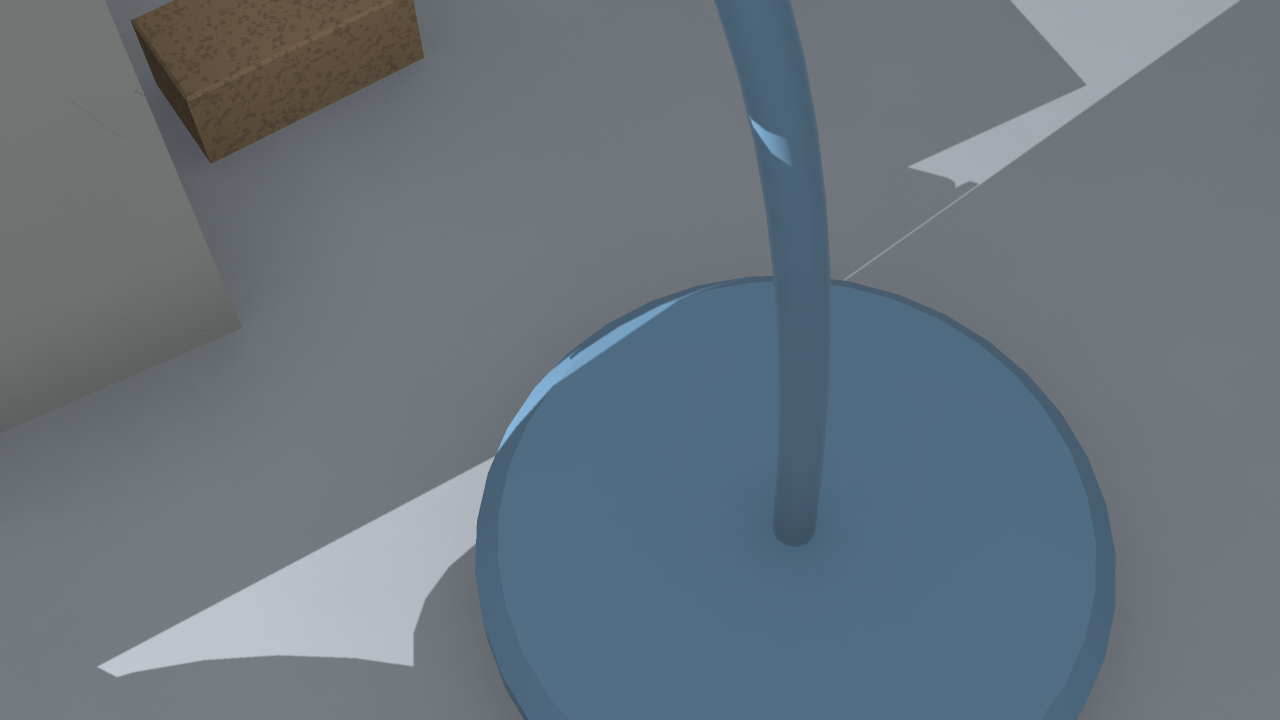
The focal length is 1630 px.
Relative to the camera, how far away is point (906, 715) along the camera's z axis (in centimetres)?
30.5

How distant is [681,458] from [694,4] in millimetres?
145

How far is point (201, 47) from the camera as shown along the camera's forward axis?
15.26 inches

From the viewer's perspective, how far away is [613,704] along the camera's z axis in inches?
12.11

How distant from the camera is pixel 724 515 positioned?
1.075 ft

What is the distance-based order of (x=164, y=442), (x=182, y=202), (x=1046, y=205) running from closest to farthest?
1. (x=182, y=202)
2. (x=164, y=442)
3. (x=1046, y=205)

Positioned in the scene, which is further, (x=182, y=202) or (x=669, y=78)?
(x=669, y=78)

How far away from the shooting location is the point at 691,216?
0.389 meters

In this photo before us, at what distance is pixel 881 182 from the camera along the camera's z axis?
39.4 cm

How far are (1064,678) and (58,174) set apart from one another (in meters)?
0.214

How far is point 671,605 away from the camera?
31.8 cm

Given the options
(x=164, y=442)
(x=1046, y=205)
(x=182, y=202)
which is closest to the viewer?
(x=182, y=202)

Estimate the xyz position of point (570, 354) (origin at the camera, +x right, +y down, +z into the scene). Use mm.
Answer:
(-15, -1, 353)

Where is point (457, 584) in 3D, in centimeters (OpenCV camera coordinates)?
(-3.8, 4.7, 34.0)

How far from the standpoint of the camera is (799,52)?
201 millimetres

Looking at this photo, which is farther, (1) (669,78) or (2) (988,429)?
(1) (669,78)

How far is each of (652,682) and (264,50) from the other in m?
0.180

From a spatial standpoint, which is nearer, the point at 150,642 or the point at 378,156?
the point at 150,642

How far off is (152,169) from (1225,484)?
9.17 inches

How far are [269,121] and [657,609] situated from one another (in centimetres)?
16.5

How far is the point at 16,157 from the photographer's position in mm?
302

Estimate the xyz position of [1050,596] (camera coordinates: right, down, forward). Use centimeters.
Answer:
(8.0, 4.6, 31.7)

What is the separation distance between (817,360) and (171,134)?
21.1cm
